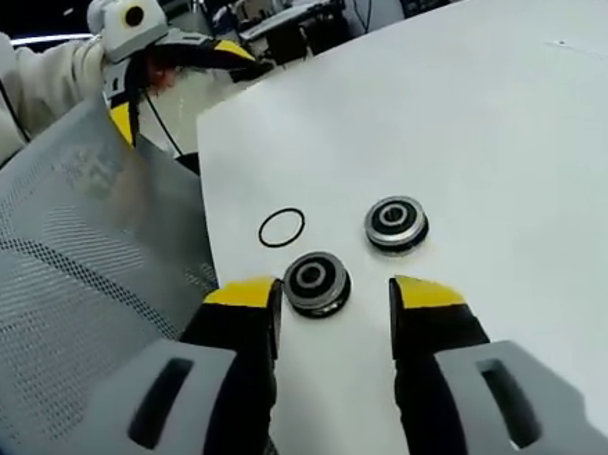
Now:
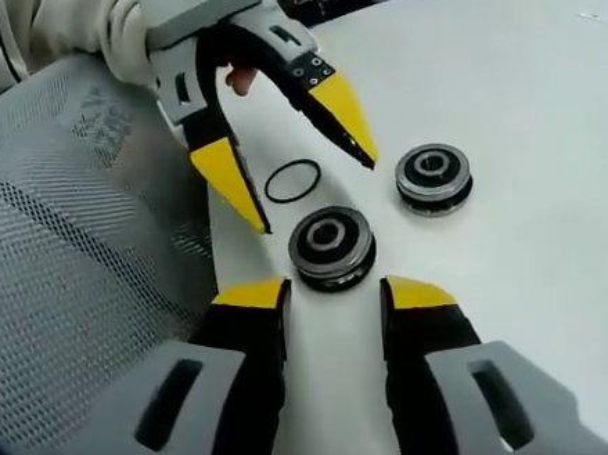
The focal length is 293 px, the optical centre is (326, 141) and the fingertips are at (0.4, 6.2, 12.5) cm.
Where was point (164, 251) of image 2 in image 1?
[171, 287]
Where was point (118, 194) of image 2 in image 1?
[127, 242]
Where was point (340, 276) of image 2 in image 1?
[325, 306]
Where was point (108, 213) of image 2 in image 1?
[122, 260]
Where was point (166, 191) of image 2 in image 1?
[168, 234]
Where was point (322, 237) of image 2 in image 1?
[308, 277]
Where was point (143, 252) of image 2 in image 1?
[155, 290]
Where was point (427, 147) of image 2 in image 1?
[390, 199]
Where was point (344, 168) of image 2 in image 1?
[324, 213]
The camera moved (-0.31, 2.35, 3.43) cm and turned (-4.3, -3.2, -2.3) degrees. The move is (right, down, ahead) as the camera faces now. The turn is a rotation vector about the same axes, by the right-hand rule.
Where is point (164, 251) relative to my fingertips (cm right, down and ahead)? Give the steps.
Match in image 1: (171, 287)
Lens distortion: too large to triangulate
Depth ≈ 17.7 cm
Right of the camera ≈ -11.6 cm
Down from the camera ≈ 7.9 cm
From the fingertips = (right, down, depth) − fingertips = (-11.6, 7.9, 17.7) − (0.4, 6.2, 12.5) = (-12.0, 1.7, 5.2) cm
Between the fingers? no
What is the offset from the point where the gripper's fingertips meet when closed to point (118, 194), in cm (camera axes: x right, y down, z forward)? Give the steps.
Match in image 1: (127, 242)
Lens distortion: too large to triangulate
Depth ≈ 17.3 cm
Right of the camera ≈ -15.2 cm
Down from the camera ≈ 3.9 cm
From the fingertips = (right, down, depth) − fingertips = (-15.2, 3.9, 17.3) − (0.4, 6.2, 12.5) = (-15.6, -2.3, 4.8) cm
Between the fingers? no
